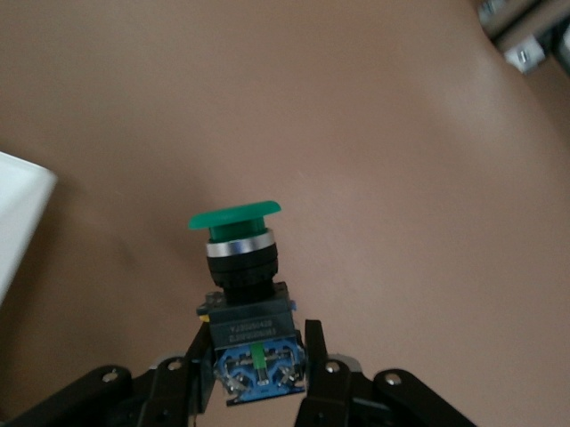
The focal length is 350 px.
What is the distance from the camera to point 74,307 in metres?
0.303

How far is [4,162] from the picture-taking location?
0.806 ft

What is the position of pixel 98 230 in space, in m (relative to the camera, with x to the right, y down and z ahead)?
(-0.169, 0.014, 0.307)

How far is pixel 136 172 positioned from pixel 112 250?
73 millimetres

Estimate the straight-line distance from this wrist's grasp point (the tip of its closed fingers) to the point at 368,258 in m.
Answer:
0.180

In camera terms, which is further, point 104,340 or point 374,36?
point 374,36

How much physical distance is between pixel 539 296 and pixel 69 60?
0.494m

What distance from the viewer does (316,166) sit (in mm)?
321

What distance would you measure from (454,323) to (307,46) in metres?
0.297

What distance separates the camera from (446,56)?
0.333 m

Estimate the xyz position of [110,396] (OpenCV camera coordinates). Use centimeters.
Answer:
(-5.3, 5.4, 10.2)

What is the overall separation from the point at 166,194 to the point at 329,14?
0.757 ft

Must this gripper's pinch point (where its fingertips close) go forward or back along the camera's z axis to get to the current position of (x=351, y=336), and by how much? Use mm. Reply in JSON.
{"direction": "forward", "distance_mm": 153}

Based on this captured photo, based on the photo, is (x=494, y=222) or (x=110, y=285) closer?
(x=110, y=285)

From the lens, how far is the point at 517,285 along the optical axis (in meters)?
0.328

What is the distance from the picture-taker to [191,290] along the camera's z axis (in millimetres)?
310

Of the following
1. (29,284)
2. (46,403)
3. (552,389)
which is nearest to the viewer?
(46,403)

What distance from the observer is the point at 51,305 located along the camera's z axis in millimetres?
302

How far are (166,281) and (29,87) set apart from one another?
8.45 inches

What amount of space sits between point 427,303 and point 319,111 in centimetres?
20.8

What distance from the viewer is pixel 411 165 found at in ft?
1.072

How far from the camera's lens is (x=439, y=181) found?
1.075ft

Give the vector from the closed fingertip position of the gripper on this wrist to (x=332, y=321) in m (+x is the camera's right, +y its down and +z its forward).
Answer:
(0.052, 0.038, 0.152)

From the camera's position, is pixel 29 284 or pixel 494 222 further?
pixel 494 222

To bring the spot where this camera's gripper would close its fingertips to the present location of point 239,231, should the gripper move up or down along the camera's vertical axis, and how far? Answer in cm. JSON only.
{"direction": "up", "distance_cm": 5.3}

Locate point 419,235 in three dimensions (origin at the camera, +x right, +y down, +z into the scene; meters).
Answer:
(0.125, 0.019, 0.324)

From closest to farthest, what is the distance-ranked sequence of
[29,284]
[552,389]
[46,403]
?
1. [46,403]
2. [29,284]
3. [552,389]
